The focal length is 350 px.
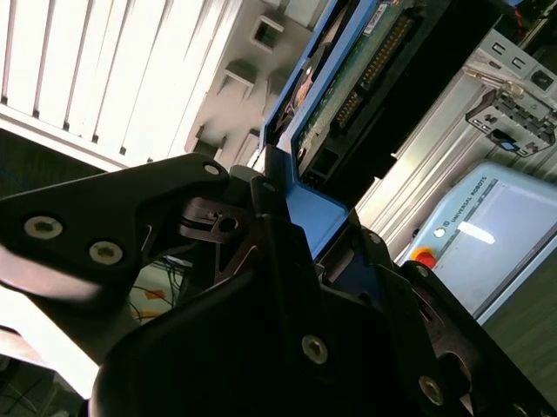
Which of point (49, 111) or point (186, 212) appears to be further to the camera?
point (49, 111)

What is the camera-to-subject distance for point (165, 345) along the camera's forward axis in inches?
2.38

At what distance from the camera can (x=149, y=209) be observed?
0.087 meters

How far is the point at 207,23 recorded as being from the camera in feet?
1.335

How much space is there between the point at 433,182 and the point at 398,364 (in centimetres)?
50.0

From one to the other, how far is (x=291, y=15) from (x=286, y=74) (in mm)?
66

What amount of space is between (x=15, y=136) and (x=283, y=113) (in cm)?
153.2

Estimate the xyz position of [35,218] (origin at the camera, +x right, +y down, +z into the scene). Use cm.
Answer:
(-4.8, 0.2, 6.8)

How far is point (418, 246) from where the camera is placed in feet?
1.759

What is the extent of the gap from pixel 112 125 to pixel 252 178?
0.428 m

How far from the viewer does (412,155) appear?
1.631 feet

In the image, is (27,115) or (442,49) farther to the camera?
(27,115)

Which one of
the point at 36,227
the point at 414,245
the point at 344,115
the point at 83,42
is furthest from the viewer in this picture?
the point at 414,245

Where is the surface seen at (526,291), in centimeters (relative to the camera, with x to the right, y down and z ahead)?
(134.9, 46.3, 184.9)

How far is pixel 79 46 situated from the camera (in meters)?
0.419

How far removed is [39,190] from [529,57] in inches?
13.33

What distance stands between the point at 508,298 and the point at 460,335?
2.144 ft

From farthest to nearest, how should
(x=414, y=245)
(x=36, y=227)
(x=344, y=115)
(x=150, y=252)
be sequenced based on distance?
1. (x=414, y=245)
2. (x=344, y=115)
3. (x=150, y=252)
4. (x=36, y=227)

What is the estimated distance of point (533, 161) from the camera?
0.502m

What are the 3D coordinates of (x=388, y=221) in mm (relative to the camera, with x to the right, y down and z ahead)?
(180, 25, 559)

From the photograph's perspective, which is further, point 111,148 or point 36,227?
point 111,148

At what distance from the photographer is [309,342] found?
6.8 centimetres

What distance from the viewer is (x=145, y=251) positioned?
9.2cm
